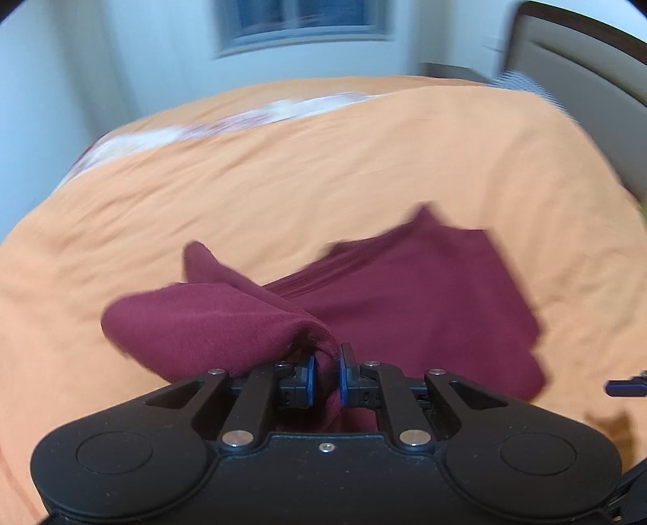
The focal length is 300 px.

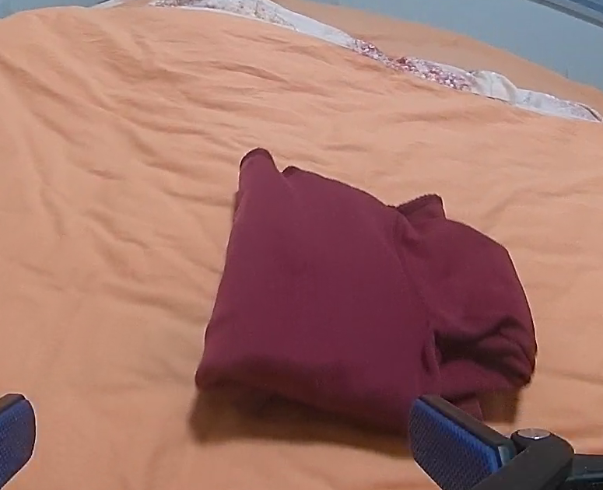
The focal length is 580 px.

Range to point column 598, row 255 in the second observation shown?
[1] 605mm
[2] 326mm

1

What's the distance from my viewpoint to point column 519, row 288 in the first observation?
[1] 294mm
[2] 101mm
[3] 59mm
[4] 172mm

1

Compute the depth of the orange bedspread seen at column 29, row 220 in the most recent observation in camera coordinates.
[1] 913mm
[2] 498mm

2

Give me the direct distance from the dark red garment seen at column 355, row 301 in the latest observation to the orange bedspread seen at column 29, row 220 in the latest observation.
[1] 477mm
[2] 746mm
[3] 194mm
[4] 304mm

4

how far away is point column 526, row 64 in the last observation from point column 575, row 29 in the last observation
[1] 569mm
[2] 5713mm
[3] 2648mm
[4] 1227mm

4

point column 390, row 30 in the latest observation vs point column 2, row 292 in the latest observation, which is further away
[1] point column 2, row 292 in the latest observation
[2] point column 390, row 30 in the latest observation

2

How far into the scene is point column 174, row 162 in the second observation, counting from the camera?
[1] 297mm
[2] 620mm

2

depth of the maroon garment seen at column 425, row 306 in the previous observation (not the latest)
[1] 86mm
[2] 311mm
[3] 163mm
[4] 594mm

2

